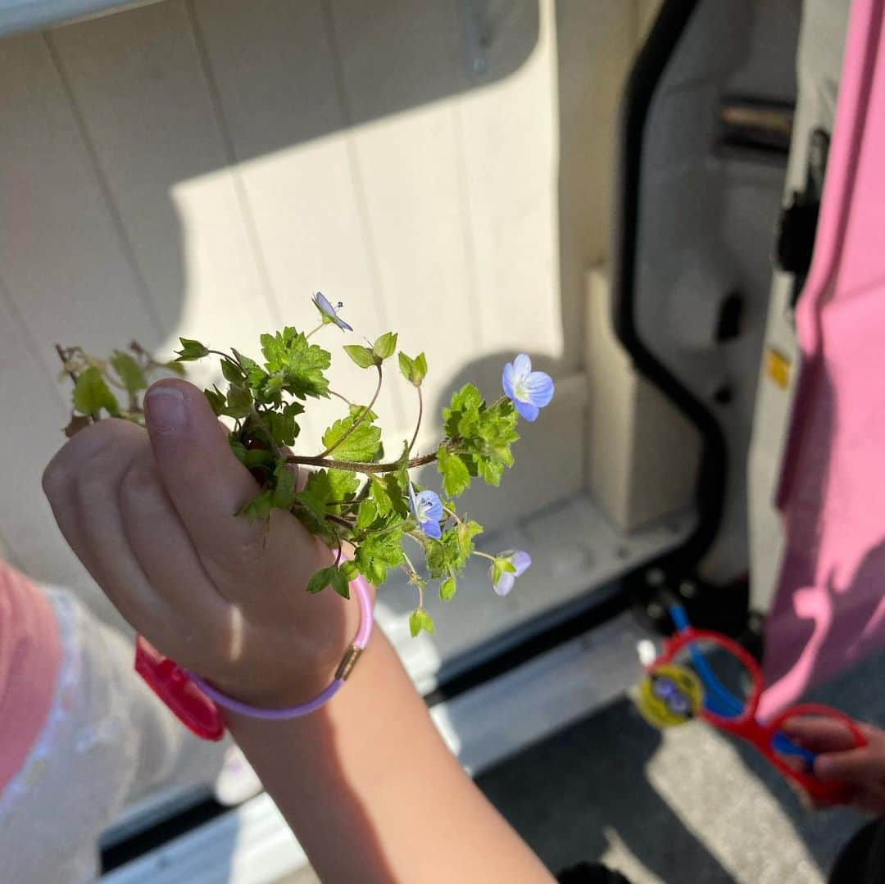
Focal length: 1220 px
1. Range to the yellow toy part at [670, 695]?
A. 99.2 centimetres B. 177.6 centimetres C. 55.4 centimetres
C
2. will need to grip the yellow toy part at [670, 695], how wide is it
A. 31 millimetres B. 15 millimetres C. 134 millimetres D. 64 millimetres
A
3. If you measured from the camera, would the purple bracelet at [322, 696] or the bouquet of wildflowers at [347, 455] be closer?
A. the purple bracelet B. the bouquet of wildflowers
B
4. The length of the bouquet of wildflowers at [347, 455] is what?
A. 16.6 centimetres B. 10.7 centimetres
B
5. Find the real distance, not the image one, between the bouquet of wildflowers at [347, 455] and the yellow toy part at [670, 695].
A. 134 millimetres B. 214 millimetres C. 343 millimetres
C
